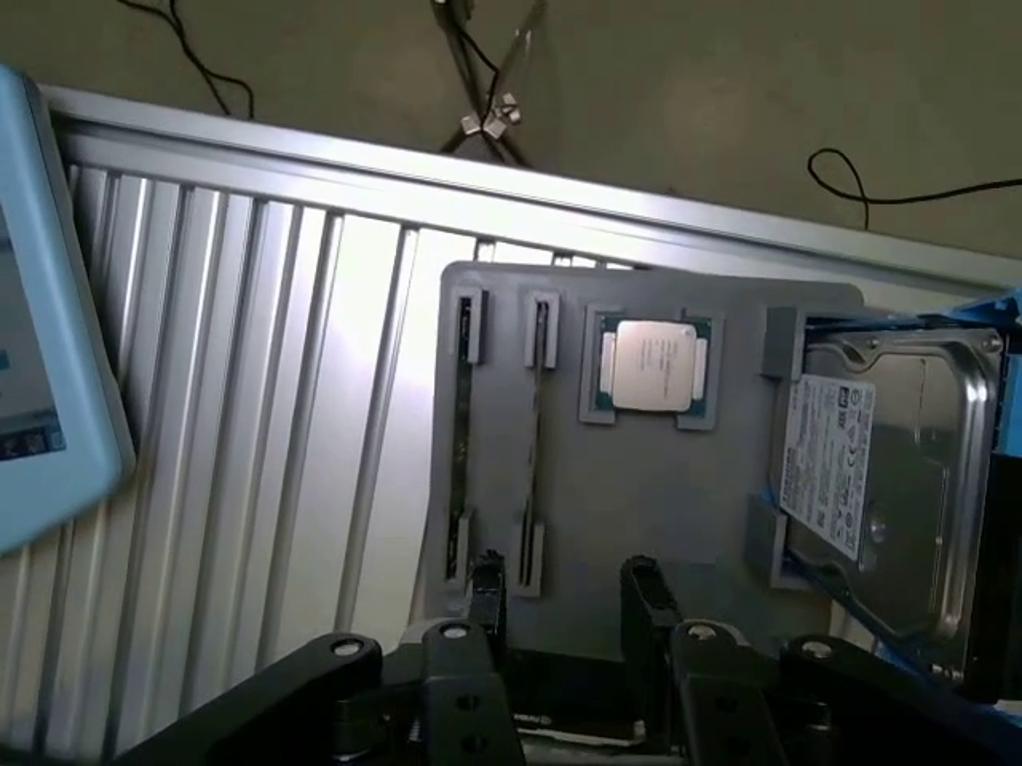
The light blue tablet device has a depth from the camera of 30 centimetres.
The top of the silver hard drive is 15 centimetres above the table.
